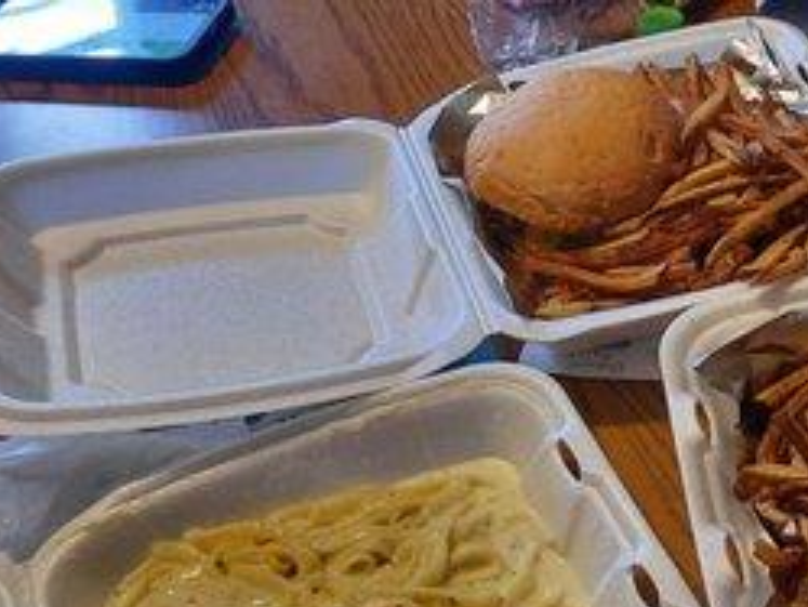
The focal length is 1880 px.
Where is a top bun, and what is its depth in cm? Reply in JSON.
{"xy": [575, 150], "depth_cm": 84.4}
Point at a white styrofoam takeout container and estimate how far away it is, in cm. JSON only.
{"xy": [280, 264], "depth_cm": 90.1}
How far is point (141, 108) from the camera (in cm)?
101.2
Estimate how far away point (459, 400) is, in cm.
76.6
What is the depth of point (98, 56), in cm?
101.5
